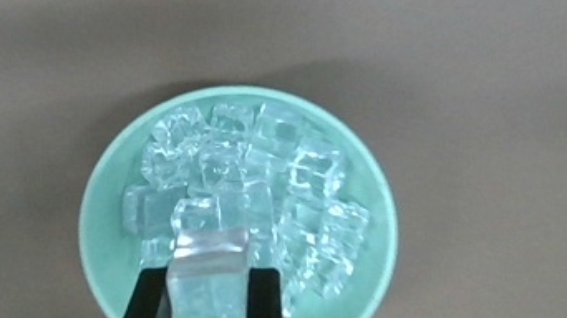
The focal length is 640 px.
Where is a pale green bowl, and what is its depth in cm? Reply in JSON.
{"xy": [108, 249], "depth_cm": 28.7}
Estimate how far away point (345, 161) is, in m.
0.283
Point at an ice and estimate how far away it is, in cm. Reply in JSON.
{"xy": [319, 166], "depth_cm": 28.9}
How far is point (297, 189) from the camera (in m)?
0.293
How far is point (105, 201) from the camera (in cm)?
28.0
